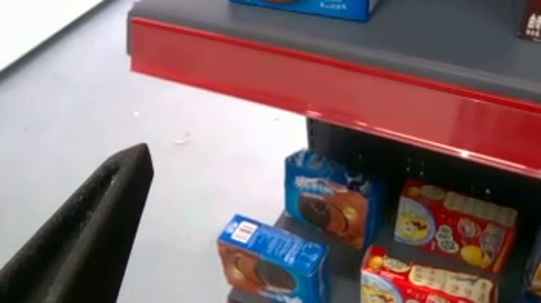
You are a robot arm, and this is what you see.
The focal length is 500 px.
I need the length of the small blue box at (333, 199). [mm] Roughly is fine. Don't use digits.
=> One hundred forty-one millimetres
